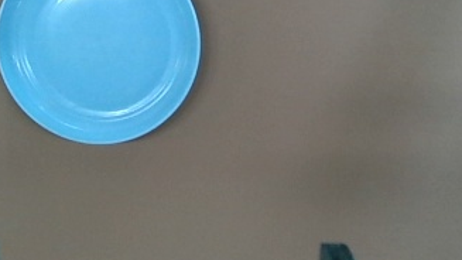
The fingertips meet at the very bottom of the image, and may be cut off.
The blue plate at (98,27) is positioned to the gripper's left.
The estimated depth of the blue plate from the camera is 54.7 centimetres.
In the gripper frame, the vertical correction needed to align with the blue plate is 4.5 centimetres up.
